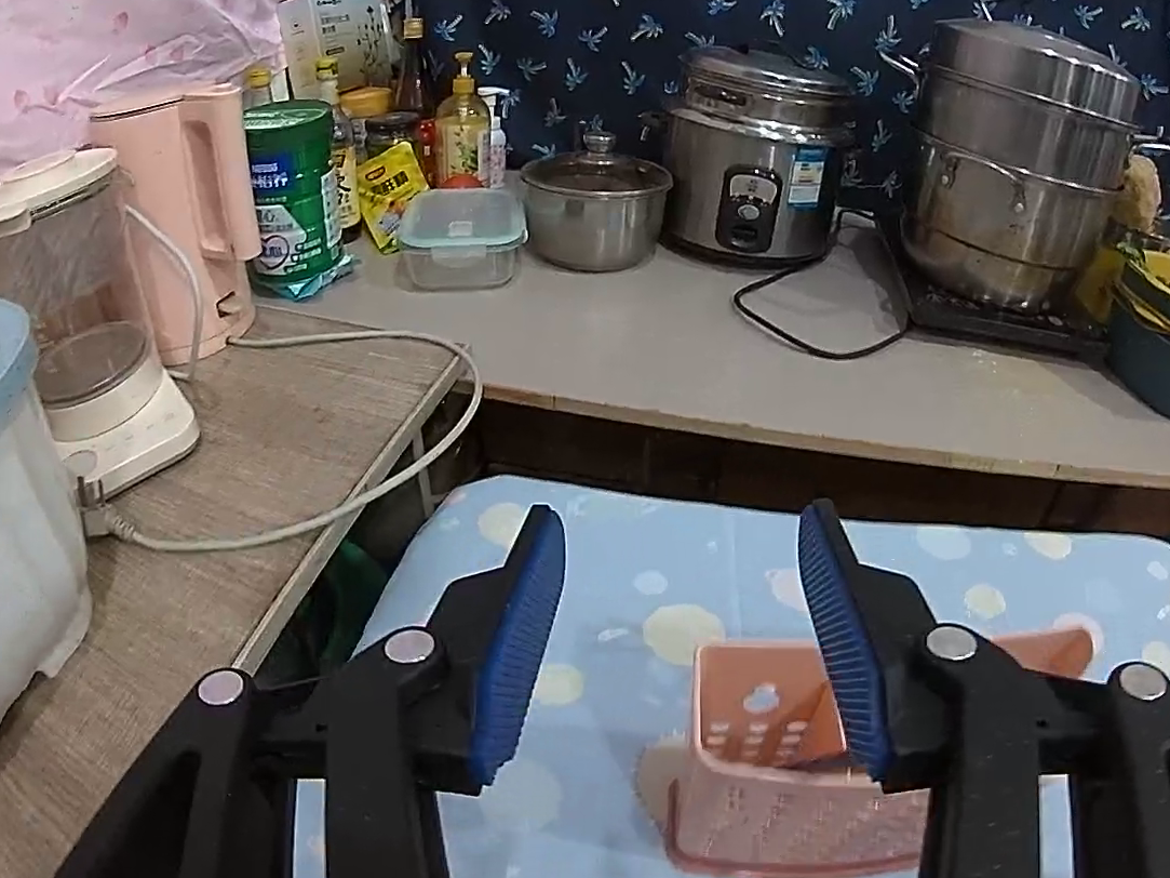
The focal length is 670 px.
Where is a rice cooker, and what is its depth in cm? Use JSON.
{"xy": [757, 137], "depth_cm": 75.5}
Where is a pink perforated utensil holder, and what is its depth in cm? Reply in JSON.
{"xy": [769, 801], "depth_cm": 21.2}
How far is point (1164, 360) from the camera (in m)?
0.621
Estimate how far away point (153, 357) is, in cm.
41.4
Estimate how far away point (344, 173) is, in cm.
76.8
